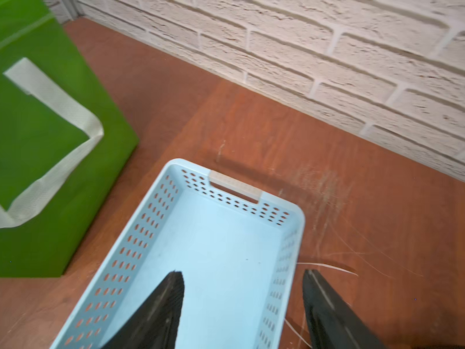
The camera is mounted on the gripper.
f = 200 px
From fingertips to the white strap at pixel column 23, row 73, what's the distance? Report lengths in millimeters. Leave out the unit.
273
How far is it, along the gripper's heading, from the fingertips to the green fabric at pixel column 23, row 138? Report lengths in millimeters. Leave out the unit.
125
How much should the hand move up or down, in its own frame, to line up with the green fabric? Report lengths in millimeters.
up 27
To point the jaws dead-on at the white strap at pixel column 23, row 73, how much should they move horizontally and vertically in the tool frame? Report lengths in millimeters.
left 216; up 83
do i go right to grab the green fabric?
No
